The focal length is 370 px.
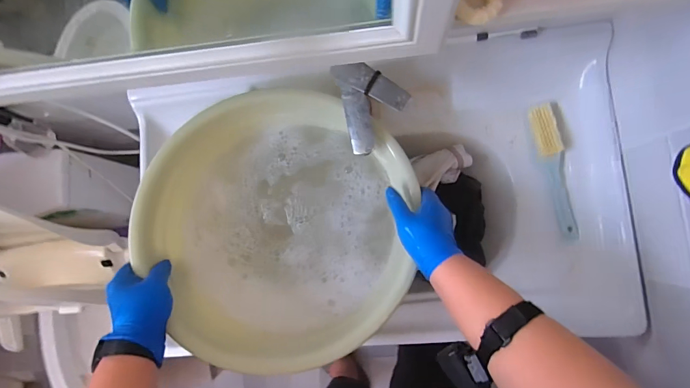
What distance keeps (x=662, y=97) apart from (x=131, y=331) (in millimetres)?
768

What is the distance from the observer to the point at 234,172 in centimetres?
64.3

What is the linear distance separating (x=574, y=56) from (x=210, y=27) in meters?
0.63

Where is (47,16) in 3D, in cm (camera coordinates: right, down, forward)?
(-149.4, -89.0, 186.2)

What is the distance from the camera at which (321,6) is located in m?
0.68

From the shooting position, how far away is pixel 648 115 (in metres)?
0.55

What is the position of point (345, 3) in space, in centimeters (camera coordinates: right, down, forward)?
(0.2, -34.5, 67.2)

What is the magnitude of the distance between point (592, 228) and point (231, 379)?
1.41 m

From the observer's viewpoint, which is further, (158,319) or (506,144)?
(506,144)

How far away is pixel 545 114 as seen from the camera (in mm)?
655

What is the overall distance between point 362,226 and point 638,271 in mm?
449

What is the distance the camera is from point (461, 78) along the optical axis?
658mm

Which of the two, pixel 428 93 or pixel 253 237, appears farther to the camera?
pixel 428 93

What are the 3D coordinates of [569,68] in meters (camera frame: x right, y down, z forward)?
(0.384, -0.214, 0.633)

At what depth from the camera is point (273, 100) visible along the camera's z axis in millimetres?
644

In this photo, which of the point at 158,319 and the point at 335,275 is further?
the point at 335,275

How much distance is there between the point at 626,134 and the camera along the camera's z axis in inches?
23.34

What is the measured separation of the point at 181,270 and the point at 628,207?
0.73 metres

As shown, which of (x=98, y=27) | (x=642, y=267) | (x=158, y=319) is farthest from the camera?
(x=98, y=27)

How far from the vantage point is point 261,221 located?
0.64m

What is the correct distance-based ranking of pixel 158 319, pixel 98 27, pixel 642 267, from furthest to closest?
pixel 98 27, pixel 642 267, pixel 158 319

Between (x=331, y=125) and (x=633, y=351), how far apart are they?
0.66 meters

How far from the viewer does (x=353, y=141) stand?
0.58m
